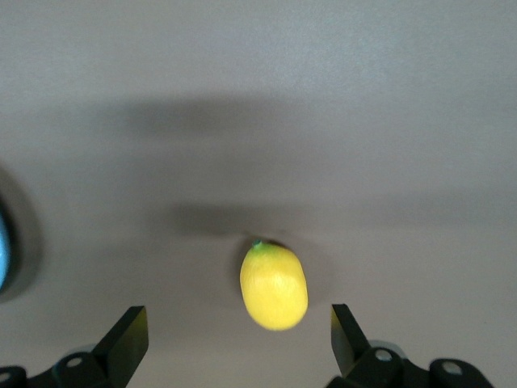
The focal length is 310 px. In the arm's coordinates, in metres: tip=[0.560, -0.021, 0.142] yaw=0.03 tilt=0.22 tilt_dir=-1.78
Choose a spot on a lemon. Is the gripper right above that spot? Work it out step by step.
Lemon: pixel (273, 284)
Going straight down, the gripper lands at: (255, 207)
Gap right in the picture: about 0.017 m
Gap up in the picture: about -0.051 m
Picture right, in the arm's axes = (cos(yaw), sin(yaw)) = (cos(0.03), sin(0.03)) = (1.000, 0.030)
Picture up, in the arm's axes = (-sin(yaw), cos(yaw)) = (-0.030, 1.000)
Move = gap right * picture right + gap up * picture up = 0.017 * (1.000, 0.030) + (-0.051) * (-0.030, 1.000) = (0.019, -0.050) m
Target = tip + move = (0.560, -0.021) + (0.019, -0.050) = (0.579, -0.071) m
Distance to move = sqrt(0.019^2 + (-0.050)^2) = 0.053 m
Lined up (within 0.02 m)? 0.053 >= 0.02, so no
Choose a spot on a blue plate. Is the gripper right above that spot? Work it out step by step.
Blue plate: pixel (4, 236)
Going straight down, the gripper lands at: (255, 207)
Gap right in the picture: about -0.245 m
Gap up in the picture: about -0.024 m
Picture right, in the arm's axes = (cos(yaw), sin(yaw)) = (cos(0.03), sin(0.03)) = (1.000, 0.030)
Picture up, in the arm's axes = (-sin(yaw), cos(yaw)) = (-0.030, 1.000)
Move = gap right * picture right + gap up * picture up = -0.245 * (1.000, 0.030) + (-0.024) * (-0.030, 1.000) = (-0.244, -0.031) m
Target = tip + move = (0.560, -0.021) + (-0.244, -0.031) = (0.316, -0.052) m
Distance to move = sqrt((-0.244)^2 + (-0.031)^2) = 0.246 m
Lined up (within 0.02 m)? 0.246 >= 0.02, so no
